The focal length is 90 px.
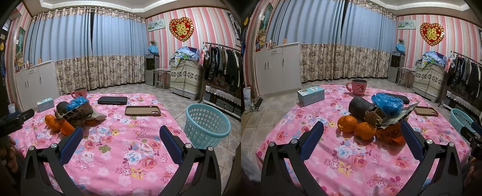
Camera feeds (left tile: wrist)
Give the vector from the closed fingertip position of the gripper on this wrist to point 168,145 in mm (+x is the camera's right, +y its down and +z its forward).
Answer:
(49, 12, -51)

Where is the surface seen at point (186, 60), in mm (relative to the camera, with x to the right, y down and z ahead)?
(1418, -820, 1499)

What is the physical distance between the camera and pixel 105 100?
0.473 metres

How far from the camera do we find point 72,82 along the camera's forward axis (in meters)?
2.161

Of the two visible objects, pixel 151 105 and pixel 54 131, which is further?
pixel 151 105

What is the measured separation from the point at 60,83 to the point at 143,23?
342.3 cm

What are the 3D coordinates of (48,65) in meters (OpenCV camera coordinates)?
(-1.363, -0.628, 1.270)

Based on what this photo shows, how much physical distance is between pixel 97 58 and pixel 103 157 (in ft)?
8.296

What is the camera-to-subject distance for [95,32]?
6.562ft

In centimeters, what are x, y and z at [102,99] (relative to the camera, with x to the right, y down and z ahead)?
(-9.8, 0.3, 49.0)

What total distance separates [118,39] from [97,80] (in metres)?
1.394

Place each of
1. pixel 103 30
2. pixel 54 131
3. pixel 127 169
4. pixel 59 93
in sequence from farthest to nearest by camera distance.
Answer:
pixel 103 30 > pixel 59 93 > pixel 54 131 > pixel 127 169

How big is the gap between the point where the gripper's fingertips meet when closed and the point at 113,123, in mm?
192

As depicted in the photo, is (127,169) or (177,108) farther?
(177,108)

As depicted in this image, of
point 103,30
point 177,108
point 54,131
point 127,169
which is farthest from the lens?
point 103,30

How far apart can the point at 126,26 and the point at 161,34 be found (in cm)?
113.5

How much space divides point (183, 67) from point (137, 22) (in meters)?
2.305

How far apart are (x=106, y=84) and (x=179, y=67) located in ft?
6.622

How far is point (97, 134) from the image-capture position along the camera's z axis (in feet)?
0.829

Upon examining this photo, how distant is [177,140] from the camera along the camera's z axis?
71mm

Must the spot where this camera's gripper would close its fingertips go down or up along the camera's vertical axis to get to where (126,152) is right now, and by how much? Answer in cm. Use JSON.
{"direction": "down", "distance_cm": 8.9}

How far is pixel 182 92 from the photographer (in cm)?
180.3

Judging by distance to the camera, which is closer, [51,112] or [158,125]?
[158,125]

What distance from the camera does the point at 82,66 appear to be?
2137 mm

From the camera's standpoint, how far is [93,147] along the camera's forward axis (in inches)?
8.04

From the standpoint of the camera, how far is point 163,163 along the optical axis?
15.1cm

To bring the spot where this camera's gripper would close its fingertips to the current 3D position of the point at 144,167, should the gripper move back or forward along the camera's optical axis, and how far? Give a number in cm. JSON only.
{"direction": "forward", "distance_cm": 2.2}
